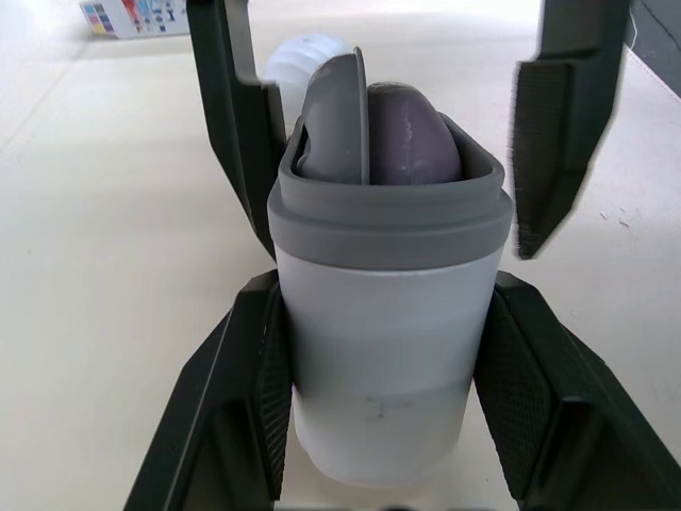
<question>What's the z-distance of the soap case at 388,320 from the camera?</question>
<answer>2.7in.</answer>
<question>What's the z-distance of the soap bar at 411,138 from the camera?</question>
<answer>2.9in.</answer>
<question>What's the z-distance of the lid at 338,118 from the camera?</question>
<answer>2.9in.</answer>
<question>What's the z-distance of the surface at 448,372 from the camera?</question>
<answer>3.0in.</answer>
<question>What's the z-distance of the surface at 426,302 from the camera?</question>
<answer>2.6in.</answer>
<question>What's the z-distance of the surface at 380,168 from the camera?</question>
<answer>2.9in.</answer>
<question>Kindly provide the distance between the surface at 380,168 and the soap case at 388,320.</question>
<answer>1.0in.</answer>
